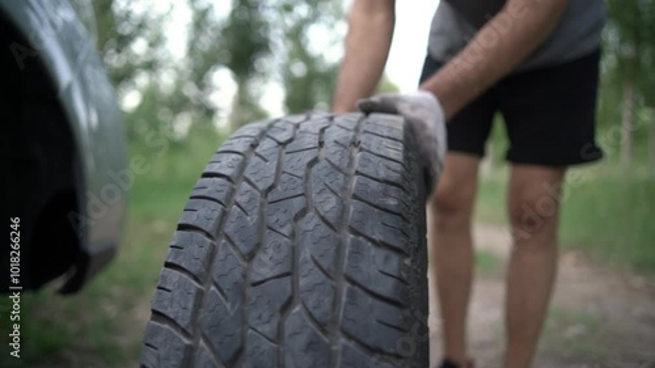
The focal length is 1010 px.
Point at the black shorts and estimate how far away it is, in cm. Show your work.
Pixel: (535, 114)
Opposite edges: (448, 122), (595, 109)
Size in pixels = sqrt((595 - 448)**2 + (122 - 109)**2) = 148 px
True size ~ 40.0 cm
Depth = focal length * true size / size in pixels = 1010 * 40.0 / 148 = 273.0 cm
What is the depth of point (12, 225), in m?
2.486
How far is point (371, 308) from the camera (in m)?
1.716
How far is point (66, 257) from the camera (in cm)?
272.9
